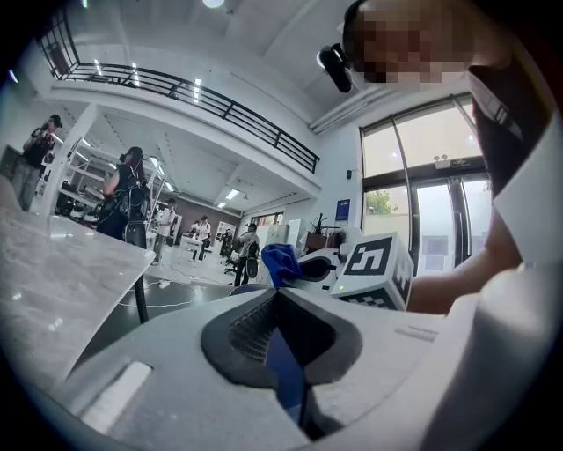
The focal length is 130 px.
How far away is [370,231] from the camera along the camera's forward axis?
240.8cm

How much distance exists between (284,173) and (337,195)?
51.79 inches

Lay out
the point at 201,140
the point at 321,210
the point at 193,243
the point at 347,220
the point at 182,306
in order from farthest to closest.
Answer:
the point at 193,243, the point at 321,210, the point at 347,220, the point at 201,140, the point at 182,306

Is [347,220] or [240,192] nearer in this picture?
[347,220]

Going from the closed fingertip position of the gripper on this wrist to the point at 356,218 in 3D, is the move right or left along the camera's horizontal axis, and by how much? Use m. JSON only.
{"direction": "right", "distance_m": 1.526}

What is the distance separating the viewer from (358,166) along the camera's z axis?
263.8 cm

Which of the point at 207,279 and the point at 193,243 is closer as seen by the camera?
the point at 207,279

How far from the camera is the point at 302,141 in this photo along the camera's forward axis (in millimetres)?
3522

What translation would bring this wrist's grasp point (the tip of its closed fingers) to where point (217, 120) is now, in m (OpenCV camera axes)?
(-1.125, -1.925, 1.811)

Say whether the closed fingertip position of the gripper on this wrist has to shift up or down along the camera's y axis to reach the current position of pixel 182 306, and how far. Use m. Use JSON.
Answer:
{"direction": "down", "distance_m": 0.895}

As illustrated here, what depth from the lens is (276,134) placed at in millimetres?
2958

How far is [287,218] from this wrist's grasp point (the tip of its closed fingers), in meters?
4.198

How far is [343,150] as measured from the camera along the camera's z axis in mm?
3066

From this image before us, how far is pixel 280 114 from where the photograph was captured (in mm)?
3141

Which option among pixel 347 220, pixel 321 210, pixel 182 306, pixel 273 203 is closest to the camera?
pixel 182 306

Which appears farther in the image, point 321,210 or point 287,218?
point 287,218

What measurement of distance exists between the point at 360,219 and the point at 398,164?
1.510 meters

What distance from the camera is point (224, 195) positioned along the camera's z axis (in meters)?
4.849

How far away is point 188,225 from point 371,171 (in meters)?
7.515

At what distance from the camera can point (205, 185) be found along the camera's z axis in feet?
15.387

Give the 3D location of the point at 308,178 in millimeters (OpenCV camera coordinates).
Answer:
(702, -1103, 3106)

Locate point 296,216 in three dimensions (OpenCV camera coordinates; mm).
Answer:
(517, -218, 3924)

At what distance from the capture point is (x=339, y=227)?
2.511 m

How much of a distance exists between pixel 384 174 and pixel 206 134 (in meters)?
3.567

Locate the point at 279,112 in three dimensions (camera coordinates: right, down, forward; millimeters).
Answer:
(-6, -3164, 3130)

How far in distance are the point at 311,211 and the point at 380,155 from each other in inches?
88.04

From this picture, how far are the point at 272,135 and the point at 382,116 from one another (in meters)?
3.079
